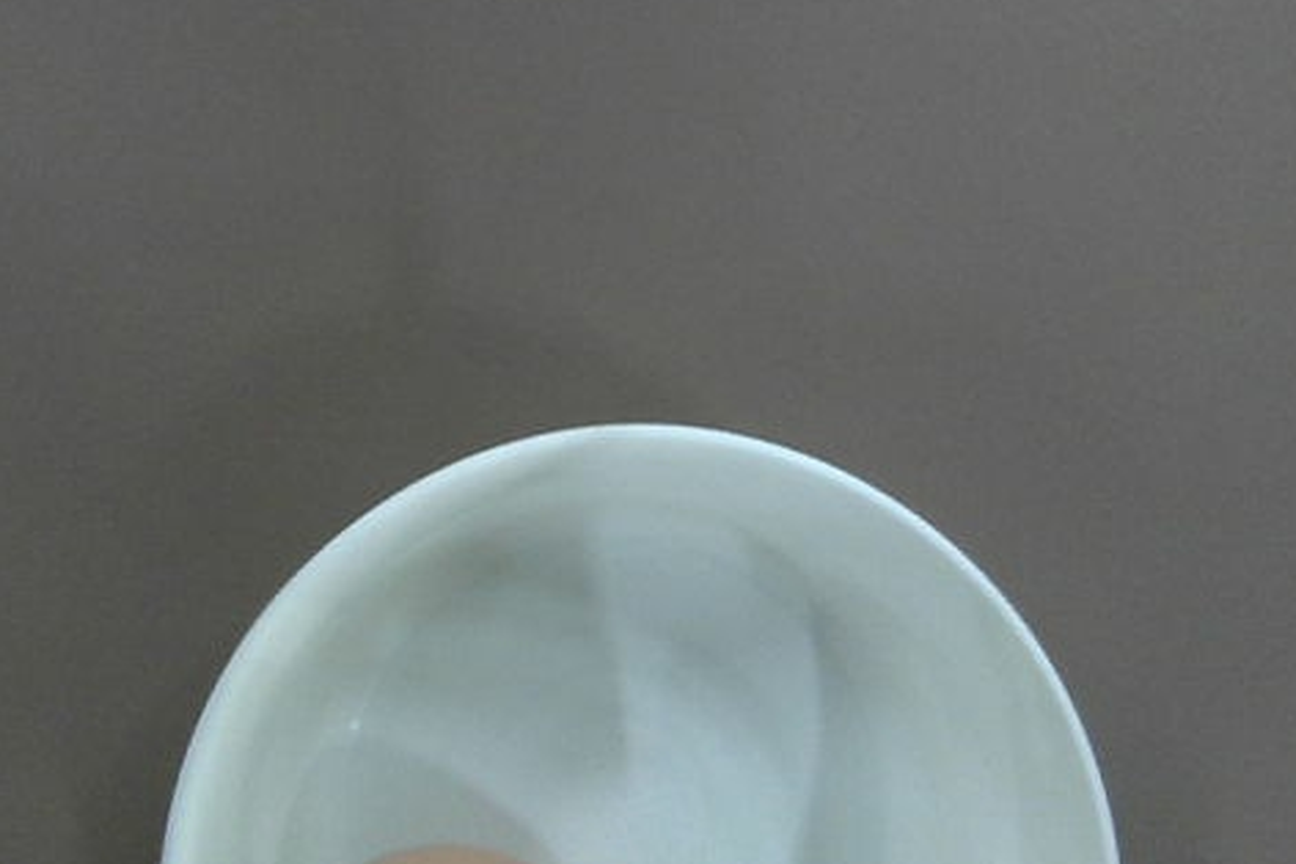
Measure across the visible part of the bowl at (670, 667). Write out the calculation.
Actual size ≈ 10.5 cm
Edges: (216, 687), (1060, 687)
Size in the image = 1060 − 216 = 844 px
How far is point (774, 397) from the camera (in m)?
0.212
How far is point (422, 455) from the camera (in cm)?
20.8
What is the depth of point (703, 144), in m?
0.218
